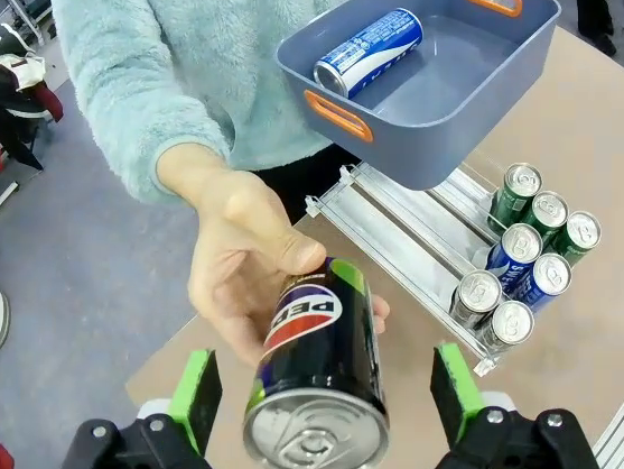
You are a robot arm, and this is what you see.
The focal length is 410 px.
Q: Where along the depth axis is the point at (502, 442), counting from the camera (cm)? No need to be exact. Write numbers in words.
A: Eight centimetres
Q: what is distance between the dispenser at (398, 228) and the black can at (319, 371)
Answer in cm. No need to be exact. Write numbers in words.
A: Fifty-two centimetres
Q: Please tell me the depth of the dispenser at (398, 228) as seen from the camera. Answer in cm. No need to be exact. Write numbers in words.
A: Sixty-two centimetres
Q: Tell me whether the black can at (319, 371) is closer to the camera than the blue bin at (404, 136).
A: Yes
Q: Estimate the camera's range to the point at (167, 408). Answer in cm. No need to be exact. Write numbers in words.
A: Eleven centimetres
